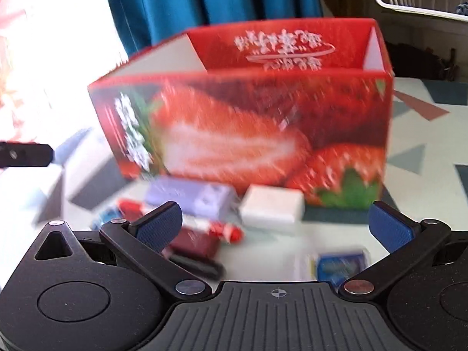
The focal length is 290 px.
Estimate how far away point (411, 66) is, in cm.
71.1
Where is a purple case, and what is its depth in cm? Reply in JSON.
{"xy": [200, 199], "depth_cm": 24.8}
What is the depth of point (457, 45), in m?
0.776
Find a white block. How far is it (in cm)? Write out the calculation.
Location: (268, 207)
Edge pixels: (268, 229), (274, 187)
Apparent size = sqrt((274 - 268)^2 + (229 - 187)^2) = 42 px
True size ≈ 3.7 cm
Depth = focal length * true size / apparent size = 290 * 3.7 / 42 = 25.5 cm
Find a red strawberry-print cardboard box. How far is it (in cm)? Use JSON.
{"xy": [287, 104], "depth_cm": 20.5}
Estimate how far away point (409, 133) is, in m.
0.337
